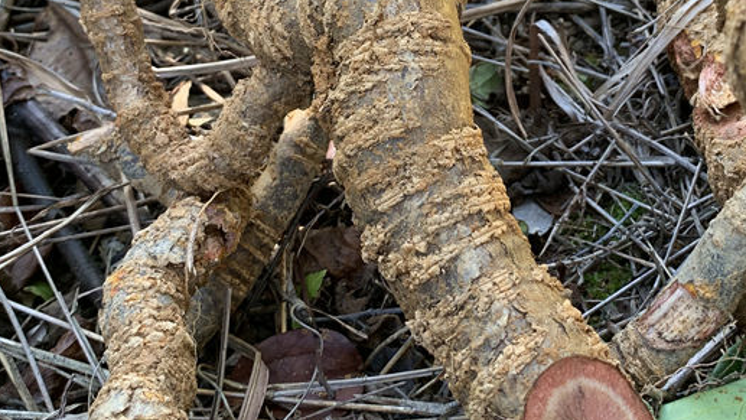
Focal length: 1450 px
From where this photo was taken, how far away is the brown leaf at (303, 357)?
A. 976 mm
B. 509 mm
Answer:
B
